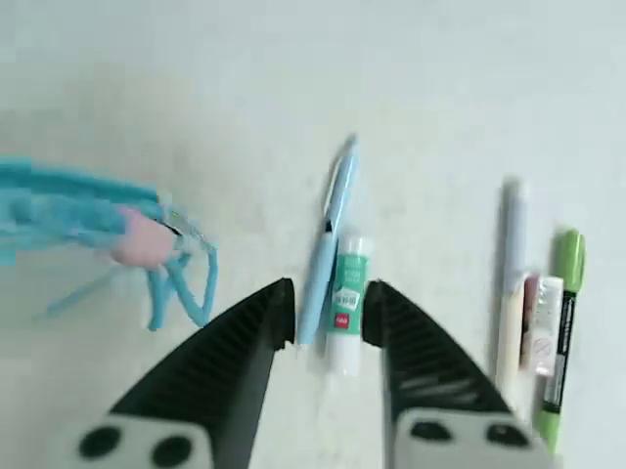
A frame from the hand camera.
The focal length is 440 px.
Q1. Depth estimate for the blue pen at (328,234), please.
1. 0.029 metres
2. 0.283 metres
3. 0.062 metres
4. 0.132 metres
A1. 2. 0.283 metres

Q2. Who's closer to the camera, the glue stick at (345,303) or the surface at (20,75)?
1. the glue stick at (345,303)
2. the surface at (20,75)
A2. 1. the glue stick at (345,303)

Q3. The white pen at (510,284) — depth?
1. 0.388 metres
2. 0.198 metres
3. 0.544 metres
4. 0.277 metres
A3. 4. 0.277 metres

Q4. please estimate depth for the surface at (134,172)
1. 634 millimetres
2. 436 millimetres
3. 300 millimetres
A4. 3. 300 millimetres

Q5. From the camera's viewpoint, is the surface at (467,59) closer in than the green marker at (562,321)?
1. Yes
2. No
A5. 2. No

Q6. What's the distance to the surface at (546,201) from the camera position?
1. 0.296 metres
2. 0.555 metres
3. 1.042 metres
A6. 1. 0.296 metres

